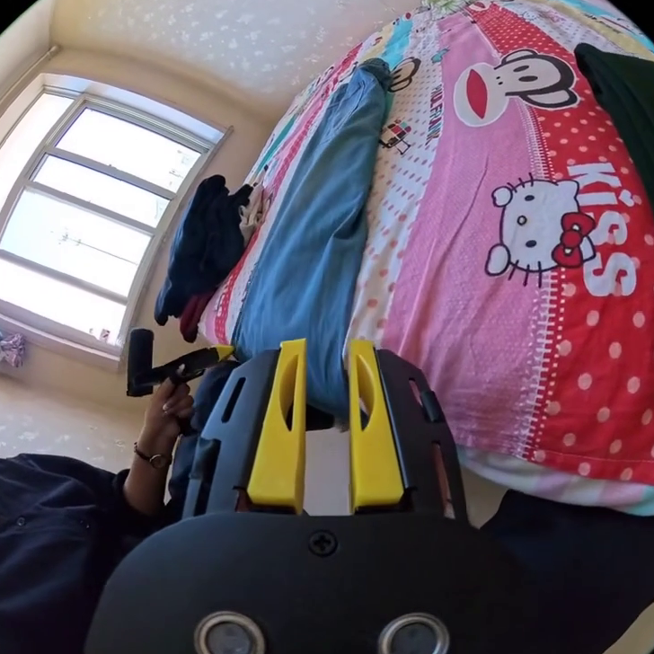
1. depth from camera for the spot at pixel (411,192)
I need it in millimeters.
209 millimeters
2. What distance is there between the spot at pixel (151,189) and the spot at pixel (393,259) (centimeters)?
192.1 centimeters
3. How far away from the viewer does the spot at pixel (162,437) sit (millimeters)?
316 millimeters
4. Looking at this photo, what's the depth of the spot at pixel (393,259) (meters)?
0.192 meters
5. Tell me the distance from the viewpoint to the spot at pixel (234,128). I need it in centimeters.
141.4 centimeters
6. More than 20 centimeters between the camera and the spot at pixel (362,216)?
Yes
